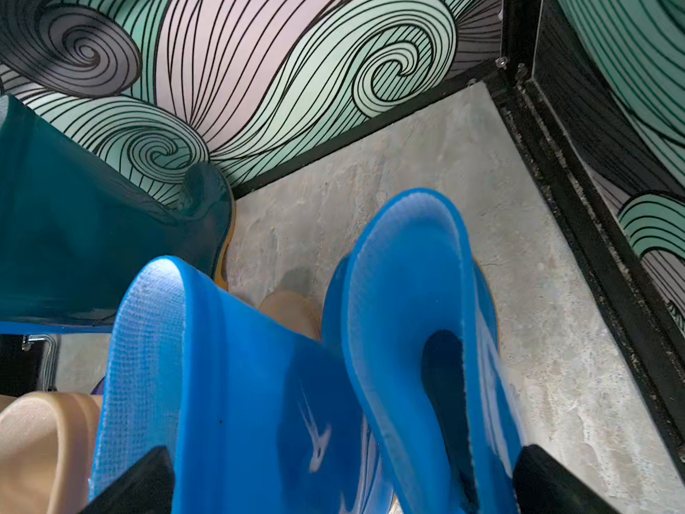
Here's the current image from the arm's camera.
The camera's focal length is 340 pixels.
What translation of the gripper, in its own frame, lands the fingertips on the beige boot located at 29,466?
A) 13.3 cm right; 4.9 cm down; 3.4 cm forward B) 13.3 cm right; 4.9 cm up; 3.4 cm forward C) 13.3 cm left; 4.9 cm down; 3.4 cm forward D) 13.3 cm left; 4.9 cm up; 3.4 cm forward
C)
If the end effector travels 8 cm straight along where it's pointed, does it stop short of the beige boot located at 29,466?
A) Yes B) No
B)
